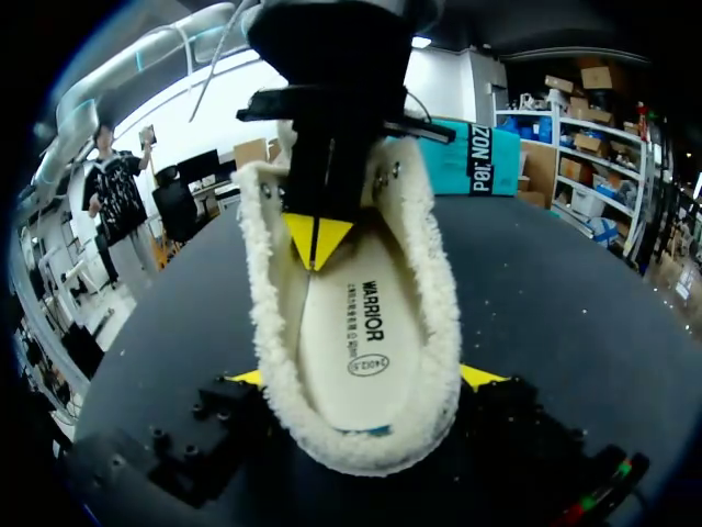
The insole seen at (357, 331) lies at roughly 101 millimetres from the camera.
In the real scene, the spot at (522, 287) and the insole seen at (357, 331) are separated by 145 millimetres, point to point.
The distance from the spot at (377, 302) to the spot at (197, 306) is 172 millimetres.
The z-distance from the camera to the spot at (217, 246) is 293 millimetres.
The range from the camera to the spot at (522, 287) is 158 millimetres.
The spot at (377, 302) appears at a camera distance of 114 millimetres.
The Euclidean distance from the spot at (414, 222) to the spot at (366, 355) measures 58 millimetres.
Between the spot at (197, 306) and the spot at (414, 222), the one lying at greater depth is the spot at (197, 306).
